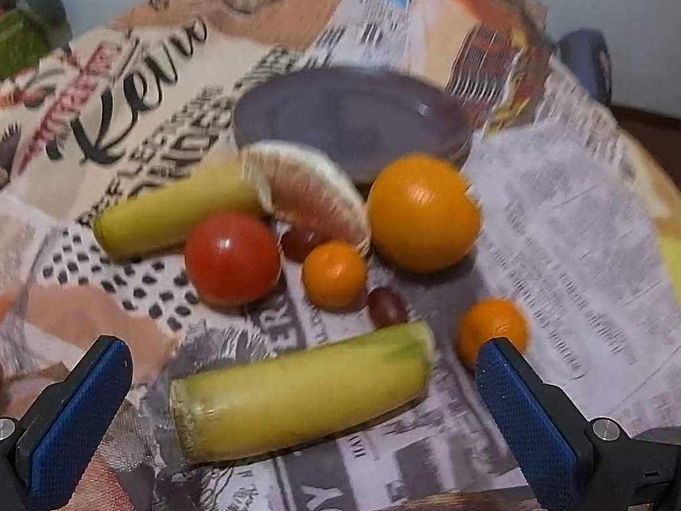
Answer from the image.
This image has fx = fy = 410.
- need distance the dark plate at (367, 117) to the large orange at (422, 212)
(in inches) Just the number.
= 6.3
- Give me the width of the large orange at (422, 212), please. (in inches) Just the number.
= 2.2
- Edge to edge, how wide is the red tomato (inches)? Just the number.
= 1.9
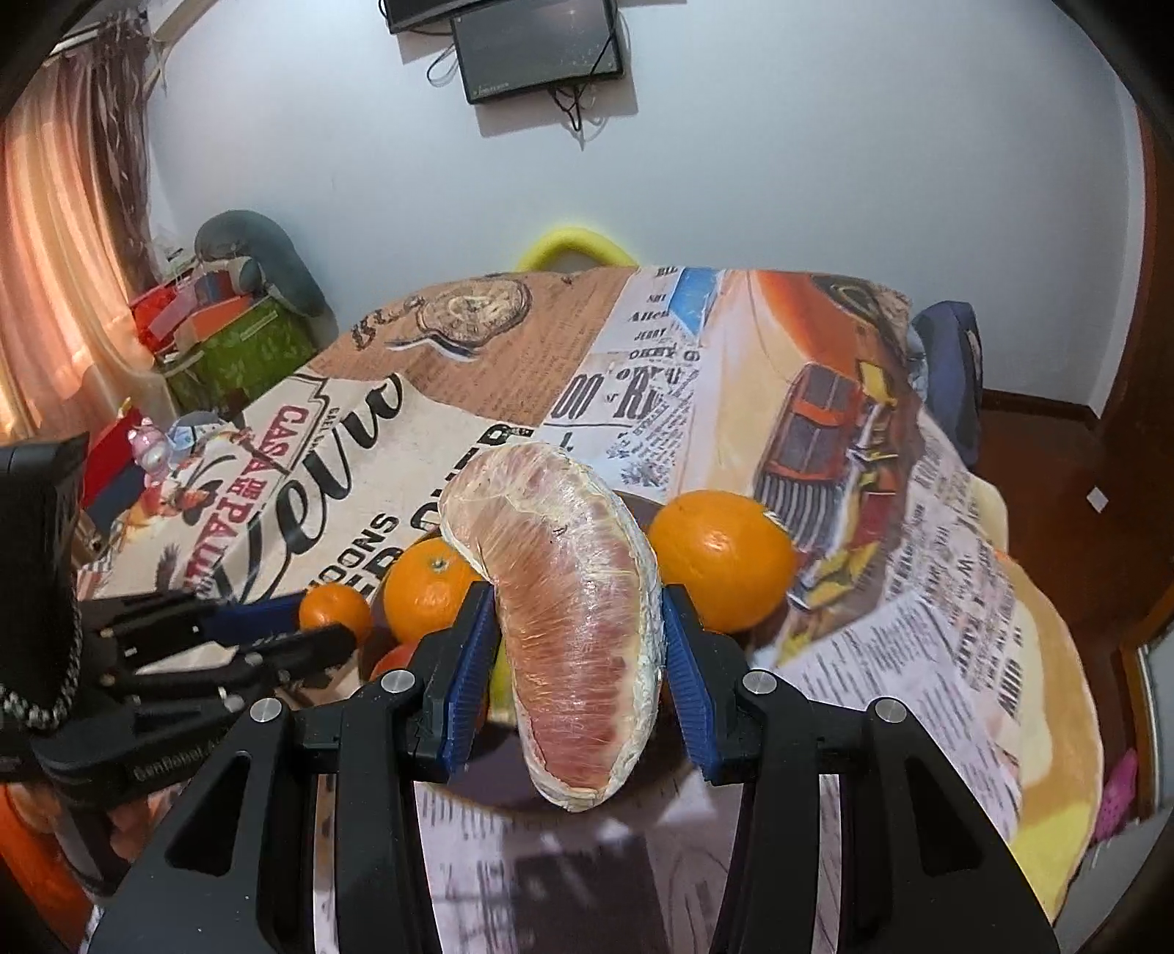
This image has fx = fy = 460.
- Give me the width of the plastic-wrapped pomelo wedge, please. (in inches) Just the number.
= 1.6
